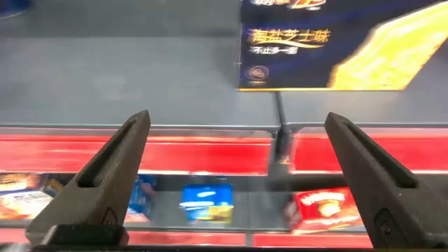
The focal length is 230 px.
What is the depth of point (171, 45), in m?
0.279
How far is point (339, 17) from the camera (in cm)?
16.8
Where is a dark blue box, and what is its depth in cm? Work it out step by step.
Position in the image: (329, 45)
Edges: (241, 45), (440, 45)
Size in the image = 440 − 241 = 199 px
Real size ≈ 16.1 cm
Depth = focal length × real size ÷ size in the image = 230 × 16.1 ÷ 199 = 18.6 cm
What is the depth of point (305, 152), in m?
0.208
